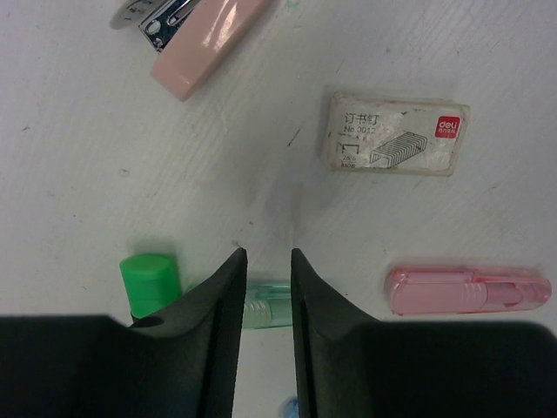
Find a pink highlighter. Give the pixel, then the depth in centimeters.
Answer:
[469, 290], 17.5 centimeters

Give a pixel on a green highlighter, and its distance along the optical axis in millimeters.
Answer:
(261, 304), 181 millimeters

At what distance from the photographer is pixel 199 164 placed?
6.26 inches

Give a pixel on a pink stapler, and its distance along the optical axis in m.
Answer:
(204, 39), 0.117 m

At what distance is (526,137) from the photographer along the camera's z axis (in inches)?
5.94

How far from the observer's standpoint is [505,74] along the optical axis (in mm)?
140

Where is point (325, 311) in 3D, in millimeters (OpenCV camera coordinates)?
(10, 23, 79)

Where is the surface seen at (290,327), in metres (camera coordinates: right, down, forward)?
(0.004, 0.070, 0.203)

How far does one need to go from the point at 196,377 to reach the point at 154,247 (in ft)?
0.415

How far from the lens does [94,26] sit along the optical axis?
0.441 feet

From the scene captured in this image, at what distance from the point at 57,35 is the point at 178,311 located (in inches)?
5.06

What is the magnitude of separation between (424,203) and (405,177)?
1.8 centimetres

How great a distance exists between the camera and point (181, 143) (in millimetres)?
155

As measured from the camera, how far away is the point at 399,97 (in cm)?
14.5

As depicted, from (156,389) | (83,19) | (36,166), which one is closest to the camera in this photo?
(156,389)

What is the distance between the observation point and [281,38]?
13.5 centimetres

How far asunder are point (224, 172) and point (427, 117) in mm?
91

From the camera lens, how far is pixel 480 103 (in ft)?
0.476

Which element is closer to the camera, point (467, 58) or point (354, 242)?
point (467, 58)
